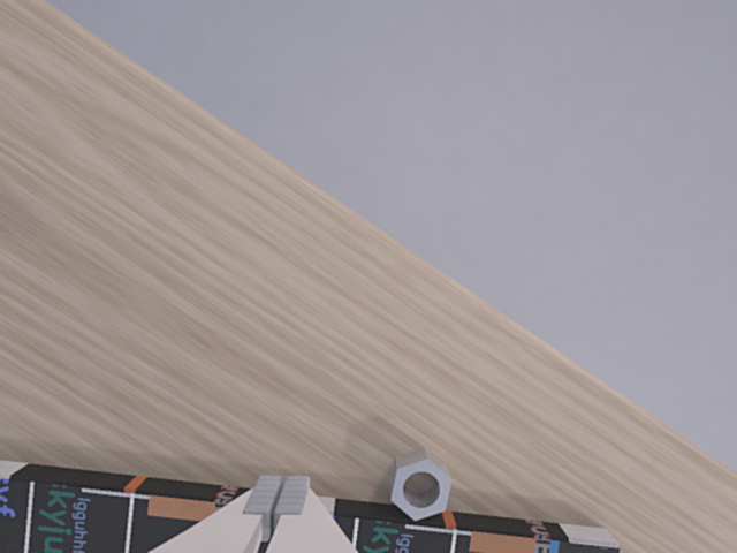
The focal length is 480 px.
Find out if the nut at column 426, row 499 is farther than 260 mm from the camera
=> no
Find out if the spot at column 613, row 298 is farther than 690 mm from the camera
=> yes
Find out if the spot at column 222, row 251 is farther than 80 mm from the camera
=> yes
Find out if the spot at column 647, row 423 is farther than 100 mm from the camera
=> yes
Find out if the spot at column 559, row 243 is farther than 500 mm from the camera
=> yes
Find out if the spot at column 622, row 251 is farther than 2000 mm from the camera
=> no
